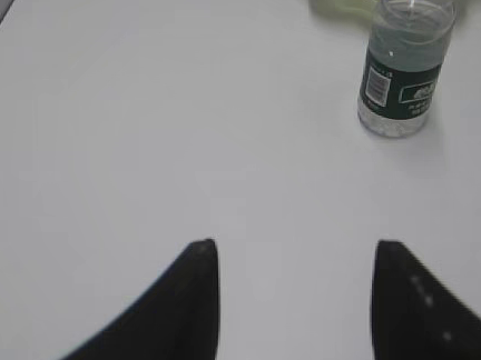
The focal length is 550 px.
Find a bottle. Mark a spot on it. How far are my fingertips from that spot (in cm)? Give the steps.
Where the fingertips would meet: at (293, 295), depth ≈ 12.0 cm
Bottle: at (413, 17), depth ≈ 37.4 cm
Forward = object depth − fingertip depth = 37.4 − 12.0 = 25.4 cm
Right of the fingertips ≈ 8.7 cm
Down from the fingertips ≈ -11.5 cm
Straight-line distance = √(forward² + right² + down²) = √(25.4² + 8.7² + (-11.5)²) = 29.2 cm
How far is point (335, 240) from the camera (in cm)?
39.3
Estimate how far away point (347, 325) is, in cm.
35.3
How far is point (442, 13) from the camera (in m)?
0.376
